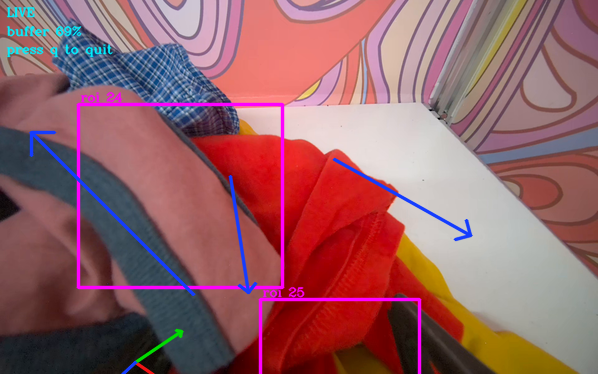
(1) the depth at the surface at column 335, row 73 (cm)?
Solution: 38.0
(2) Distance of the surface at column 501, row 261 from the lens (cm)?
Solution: 18.0
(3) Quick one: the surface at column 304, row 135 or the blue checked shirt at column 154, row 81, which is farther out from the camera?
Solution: surface at column 304, row 135
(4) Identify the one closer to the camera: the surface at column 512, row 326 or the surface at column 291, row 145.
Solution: surface at column 291, row 145
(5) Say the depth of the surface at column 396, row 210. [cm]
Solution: 21.9
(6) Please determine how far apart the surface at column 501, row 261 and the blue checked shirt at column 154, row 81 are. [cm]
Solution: 31.0
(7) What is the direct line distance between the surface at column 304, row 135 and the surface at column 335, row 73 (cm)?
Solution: 14.8
